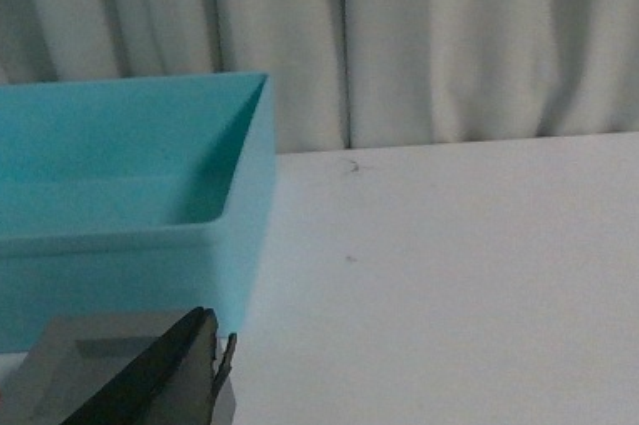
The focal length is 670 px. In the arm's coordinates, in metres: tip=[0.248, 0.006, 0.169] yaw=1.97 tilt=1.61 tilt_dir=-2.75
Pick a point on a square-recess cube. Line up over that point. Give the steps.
Square-recess cube: pixel (79, 365)
Spot straight below the gripper: below the picture
Error right in the picture ≈ -0.186 m
Error up in the picture ≈ 0.180 m
Picture right, in the arm's axes = (cos(yaw), sin(yaw)) = (cos(1.97), sin(1.97)) = (-0.389, 0.921)
Picture up, in the arm's axes = (-sin(yaw), cos(yaw)) = (-0.921, -0.389)
Move = error right × picture right + error up × picture up = -0.186 × (-0.389, 0.921) + 0.180 × (-0.921, -0.389) = (-0.093, -0.241) m
Target = tip + move = (0.248, 0.006) + (-0.093, -0.241) = (0.155, -0.235) m
Length of the move = √((-0.093)² + (-0.241)²) = 0.258 m
Lined up already (within 0.02 m)? 0.258 ≥ 0.02, so no
